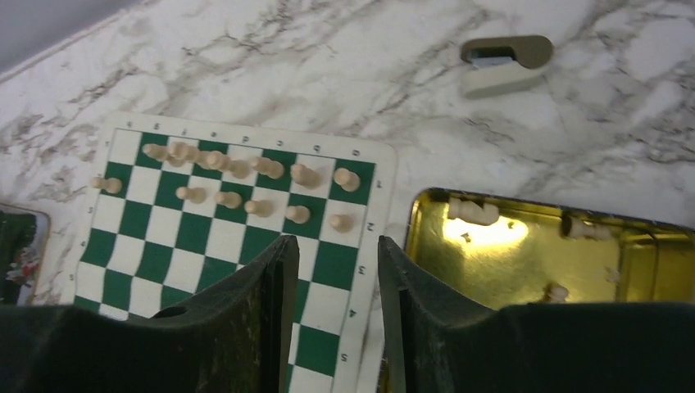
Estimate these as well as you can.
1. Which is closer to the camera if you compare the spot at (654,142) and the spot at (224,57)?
spot at (654,142)
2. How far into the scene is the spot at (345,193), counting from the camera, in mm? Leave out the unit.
313
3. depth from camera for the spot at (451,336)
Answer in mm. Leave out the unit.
45
